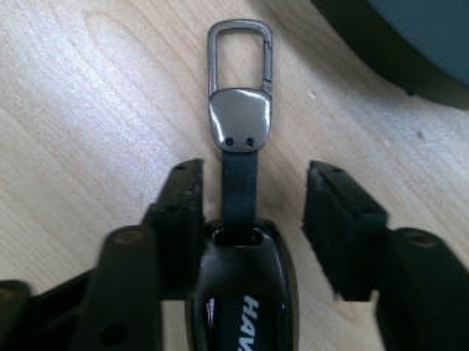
**Question:** As the camera sees it, how much left or right, up or down, and forward or back does the dark key fob at (242, 303) need to travel to get to the shiny metal key clip at (239, 106)?
**Answer:** 0.1 centimetres to the left, 6.9 centimetres up and 1.1 centimetres back

**Question:** Is the shiny metal key clip too big across to fit between gripper fingers set to 4.5 centimetres? Answer yes or no.
**Answer:** no

